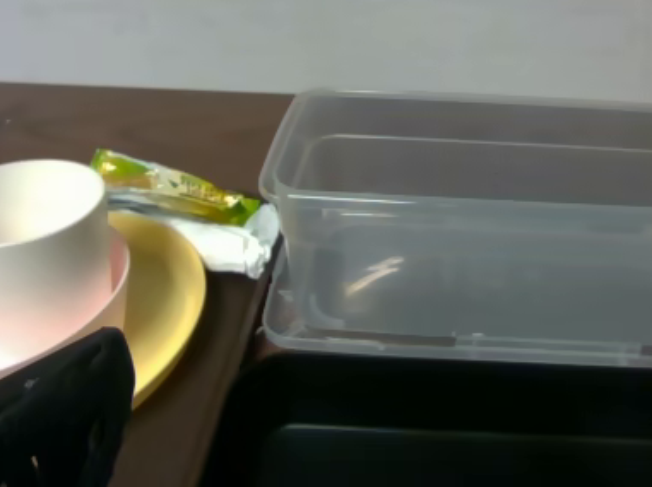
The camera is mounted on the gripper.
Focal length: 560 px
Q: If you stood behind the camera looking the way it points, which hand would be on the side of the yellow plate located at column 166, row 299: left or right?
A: left
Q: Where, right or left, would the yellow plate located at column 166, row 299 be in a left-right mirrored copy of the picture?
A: right
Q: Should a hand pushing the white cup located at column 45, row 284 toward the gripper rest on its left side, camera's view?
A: yes
